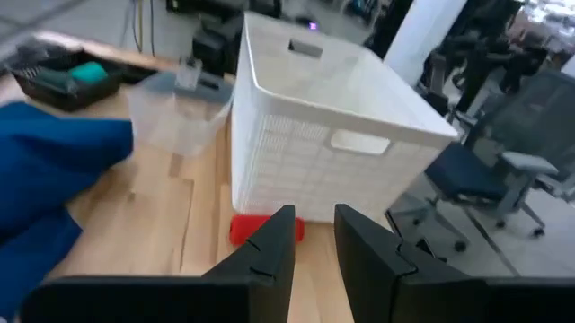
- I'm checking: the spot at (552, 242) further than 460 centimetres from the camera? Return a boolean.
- False
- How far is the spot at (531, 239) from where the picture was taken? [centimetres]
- The depth is 223.4 centimetres.
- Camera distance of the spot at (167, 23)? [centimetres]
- It's 341.7 centimetres away.
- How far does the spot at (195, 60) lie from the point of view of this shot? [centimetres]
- I'd estimate 64.7 centimetres.
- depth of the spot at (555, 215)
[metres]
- The depth is 2.619 metres.
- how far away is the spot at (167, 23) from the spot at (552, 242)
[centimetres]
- I'd say 435.5 centimetres.
